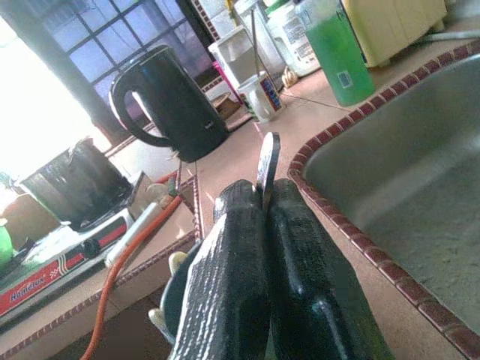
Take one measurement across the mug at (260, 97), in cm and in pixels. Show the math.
Physical size ~ 6.9 cm
Edges: (248, 106), (274, 89)
Size in pixels = sqrt((274 - 248)**2 + (106 - 89)**2) = 31 px
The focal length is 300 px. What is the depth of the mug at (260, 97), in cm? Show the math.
Depth = focal length * physical size / size in pixels = 300 * 6.9 / 31 = 66.8 cm
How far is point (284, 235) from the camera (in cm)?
6.8
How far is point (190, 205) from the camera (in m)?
0.66
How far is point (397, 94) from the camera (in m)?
0.45
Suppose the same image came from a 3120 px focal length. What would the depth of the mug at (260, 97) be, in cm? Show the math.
Depth = focal length * physical size / size in pixels = 3120 * 6.9 / 31 = 694.5 cm
